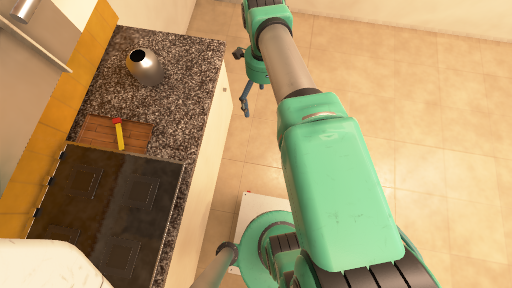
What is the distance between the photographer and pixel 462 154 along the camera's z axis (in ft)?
6.810

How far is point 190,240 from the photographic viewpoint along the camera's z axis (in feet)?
4.665

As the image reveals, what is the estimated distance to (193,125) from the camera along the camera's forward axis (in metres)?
1.182

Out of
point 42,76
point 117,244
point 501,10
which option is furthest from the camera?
point 501,10

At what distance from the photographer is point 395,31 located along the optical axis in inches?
97.40

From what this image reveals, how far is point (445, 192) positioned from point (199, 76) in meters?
2.251

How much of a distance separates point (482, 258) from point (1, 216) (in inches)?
120.83

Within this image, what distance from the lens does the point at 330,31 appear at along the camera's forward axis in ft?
8.101

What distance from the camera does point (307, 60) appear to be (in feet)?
7.743

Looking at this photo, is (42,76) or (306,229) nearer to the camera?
(306,229)

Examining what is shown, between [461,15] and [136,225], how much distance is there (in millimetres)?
3306

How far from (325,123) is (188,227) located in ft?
4.255

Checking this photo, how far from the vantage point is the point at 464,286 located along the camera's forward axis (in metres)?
1.767

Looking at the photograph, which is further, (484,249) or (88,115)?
(484,249)

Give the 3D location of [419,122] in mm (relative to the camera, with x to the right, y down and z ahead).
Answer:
(1571, -207, 2165)

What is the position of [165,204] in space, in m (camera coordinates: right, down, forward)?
(-0.416, 0.278, 1.035)

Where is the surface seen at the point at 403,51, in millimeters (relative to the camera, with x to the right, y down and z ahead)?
(1571, -985, 2399)

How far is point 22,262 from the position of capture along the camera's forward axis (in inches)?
4.46

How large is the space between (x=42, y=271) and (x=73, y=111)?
133.6 cm

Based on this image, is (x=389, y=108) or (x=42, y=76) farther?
(x=389, y=108)

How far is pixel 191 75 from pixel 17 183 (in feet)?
2.959

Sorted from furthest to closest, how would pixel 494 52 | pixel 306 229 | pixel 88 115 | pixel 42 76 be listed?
1. pixel 494 52
2. pixel 88 115
3. pixel 42 76
4. pixel 306 229

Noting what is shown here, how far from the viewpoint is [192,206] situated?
4.381 feet
